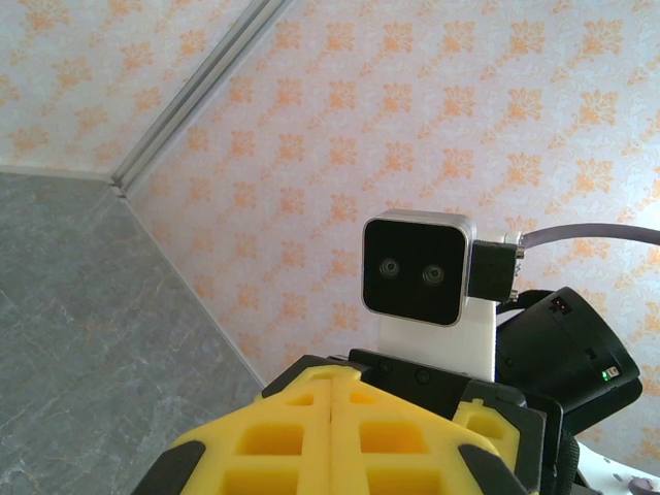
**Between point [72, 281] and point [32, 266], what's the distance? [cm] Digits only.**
4.8

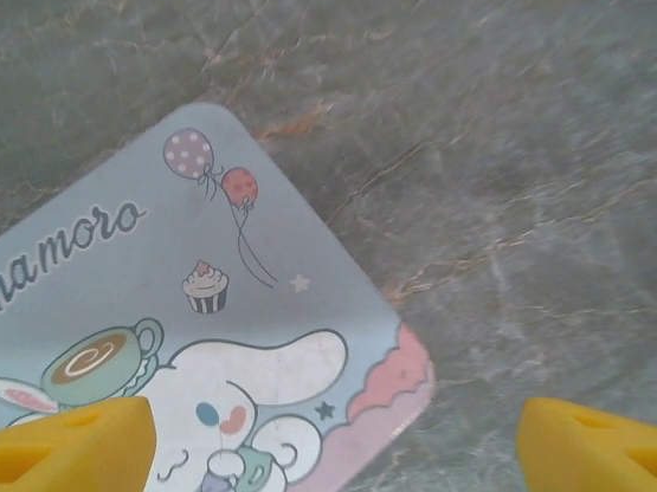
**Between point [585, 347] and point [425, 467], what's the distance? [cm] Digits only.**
10.4

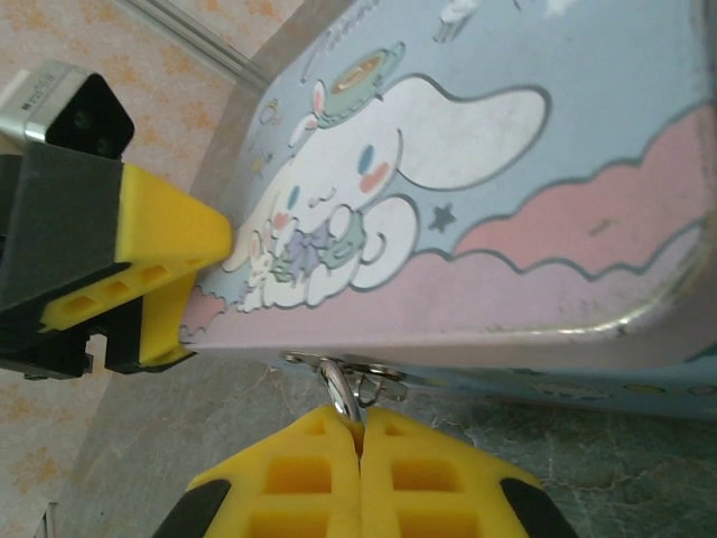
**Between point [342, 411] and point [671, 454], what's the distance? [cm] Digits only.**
7.7

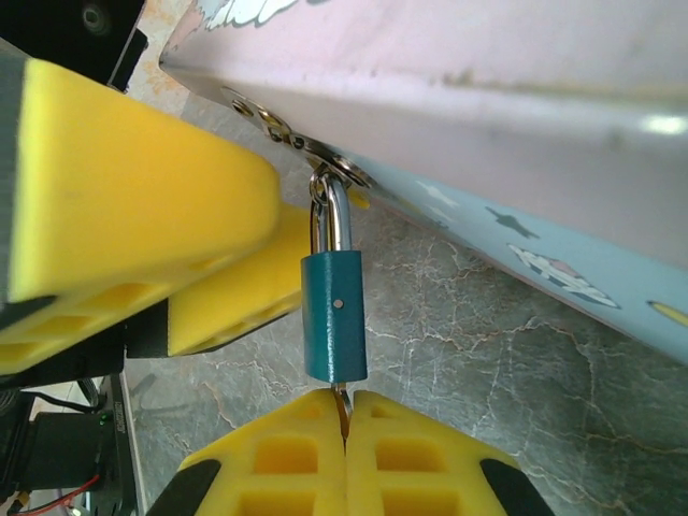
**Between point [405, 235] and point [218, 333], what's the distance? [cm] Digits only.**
7.8

